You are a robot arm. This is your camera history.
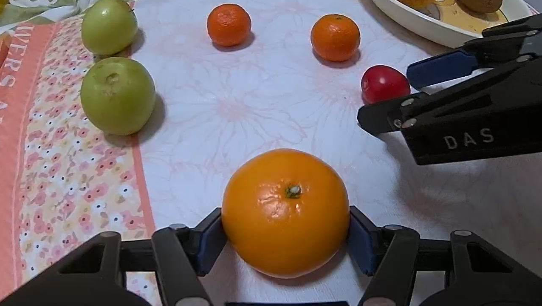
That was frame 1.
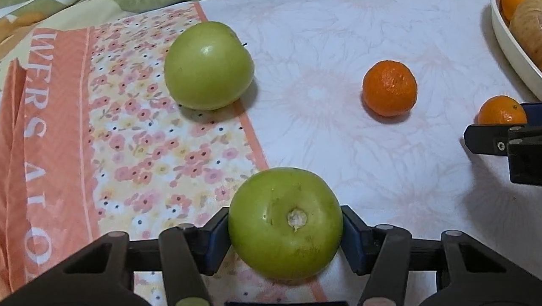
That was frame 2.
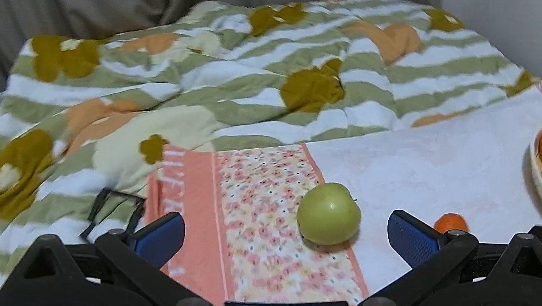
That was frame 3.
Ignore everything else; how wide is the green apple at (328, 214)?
About 55 mm
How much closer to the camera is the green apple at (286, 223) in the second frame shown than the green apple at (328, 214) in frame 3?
134 mm
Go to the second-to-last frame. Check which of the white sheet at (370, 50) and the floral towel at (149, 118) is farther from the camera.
The white sheet
